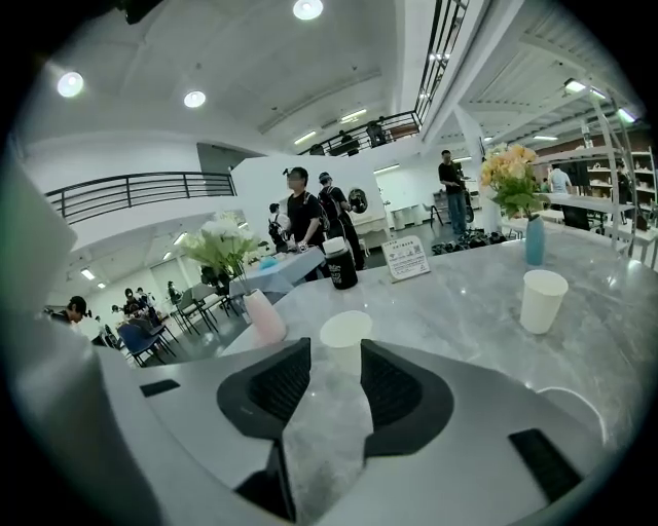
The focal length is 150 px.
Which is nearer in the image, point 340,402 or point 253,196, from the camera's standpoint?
point 340,402

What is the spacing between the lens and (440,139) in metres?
2.914

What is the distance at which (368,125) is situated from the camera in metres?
3.818

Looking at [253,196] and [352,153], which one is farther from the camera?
[352,153]

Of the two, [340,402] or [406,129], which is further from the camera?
[406,129]

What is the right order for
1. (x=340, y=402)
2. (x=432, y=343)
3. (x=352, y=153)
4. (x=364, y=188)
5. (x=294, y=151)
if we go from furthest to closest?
1. (x=294, y=151)
2. (x=352, y=153)
3. (x=364, y=188)
4. (x=432, y=343)
5. (x=340, y=402)

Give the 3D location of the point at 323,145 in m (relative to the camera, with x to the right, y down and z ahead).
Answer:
(-0.327, -4.186, 4.609)

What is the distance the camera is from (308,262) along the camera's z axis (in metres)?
1.433

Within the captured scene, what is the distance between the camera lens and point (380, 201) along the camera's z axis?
318.3 centimetres

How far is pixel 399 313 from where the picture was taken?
0.297 m

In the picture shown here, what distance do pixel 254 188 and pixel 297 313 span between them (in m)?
4.462

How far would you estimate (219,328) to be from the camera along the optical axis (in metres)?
2.184

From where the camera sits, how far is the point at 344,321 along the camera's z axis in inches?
8.53

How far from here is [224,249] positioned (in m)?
0.274

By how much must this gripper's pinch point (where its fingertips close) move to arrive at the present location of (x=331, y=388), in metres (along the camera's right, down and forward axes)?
(0.005, 0.124, 0.080)

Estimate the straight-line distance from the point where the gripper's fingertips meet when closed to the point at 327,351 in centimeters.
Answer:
18.7

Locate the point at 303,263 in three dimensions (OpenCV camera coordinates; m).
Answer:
(-0.256, -0.015, 1.357)

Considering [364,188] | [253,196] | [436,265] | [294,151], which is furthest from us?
[294,151]

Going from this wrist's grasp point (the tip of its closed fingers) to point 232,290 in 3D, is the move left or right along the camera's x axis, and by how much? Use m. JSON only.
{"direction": "left", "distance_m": 0.982}

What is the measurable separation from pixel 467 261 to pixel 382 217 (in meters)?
3.062

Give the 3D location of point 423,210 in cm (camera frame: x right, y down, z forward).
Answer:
(285.1, -174.4, 434.2)

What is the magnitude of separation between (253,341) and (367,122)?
21.125ft

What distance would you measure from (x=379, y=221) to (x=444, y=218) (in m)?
2.746

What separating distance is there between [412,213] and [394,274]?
4.992 metres

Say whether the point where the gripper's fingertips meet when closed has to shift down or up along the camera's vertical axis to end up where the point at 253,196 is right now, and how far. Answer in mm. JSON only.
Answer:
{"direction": "up", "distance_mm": 1939}

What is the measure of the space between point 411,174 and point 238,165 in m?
5.310

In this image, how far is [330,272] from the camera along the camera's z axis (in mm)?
493
